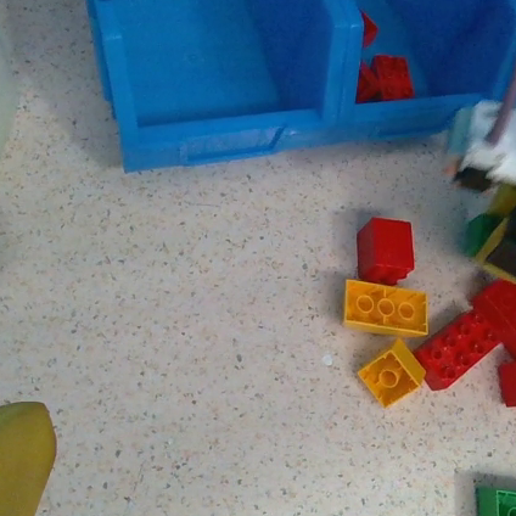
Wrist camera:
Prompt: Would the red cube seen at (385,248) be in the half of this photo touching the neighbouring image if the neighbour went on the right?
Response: yes

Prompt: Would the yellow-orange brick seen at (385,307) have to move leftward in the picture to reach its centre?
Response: yes

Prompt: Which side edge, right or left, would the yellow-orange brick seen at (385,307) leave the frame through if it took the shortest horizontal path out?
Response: right

